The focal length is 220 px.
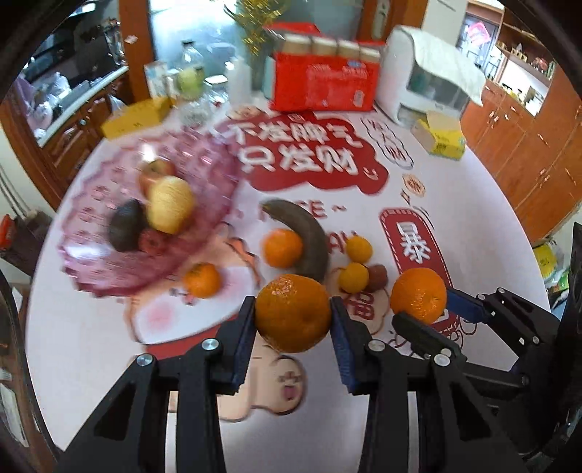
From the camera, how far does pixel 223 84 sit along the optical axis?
0.449 meters

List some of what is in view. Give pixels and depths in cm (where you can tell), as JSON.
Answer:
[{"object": "yellow box", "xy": [135, 118], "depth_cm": 38.8}, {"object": "lychee", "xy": [379, 277], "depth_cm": 24.2}, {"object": "red package", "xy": [320, 86], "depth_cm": 41.2}, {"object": "white appliance", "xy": [426, 80], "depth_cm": 36.2}, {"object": "pink glass bowl", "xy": [106, 277]}, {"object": "dark banana", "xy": [304, 238], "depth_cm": 25.8}]

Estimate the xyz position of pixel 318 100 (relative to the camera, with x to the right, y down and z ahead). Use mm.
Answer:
(69, -346, 444)

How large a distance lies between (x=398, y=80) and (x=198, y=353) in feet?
2.107

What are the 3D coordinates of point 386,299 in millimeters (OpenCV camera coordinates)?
(119, 66, 254)

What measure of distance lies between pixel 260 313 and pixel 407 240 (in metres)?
0.279

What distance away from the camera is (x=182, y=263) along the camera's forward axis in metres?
0.186

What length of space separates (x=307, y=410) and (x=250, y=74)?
653 mm

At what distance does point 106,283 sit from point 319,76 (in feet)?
1.756

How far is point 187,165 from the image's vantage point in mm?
306

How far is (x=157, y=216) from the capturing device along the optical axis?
0.730 feet

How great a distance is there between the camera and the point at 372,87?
441 mm

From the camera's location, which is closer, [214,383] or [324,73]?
[214,383]

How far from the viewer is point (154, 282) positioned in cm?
17.4

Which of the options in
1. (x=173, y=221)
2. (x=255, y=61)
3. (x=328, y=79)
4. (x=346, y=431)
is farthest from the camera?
(x=255, y=61)

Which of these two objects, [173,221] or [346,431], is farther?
[173,221]

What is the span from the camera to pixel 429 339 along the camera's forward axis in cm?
11.1

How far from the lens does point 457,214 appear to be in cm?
34.6
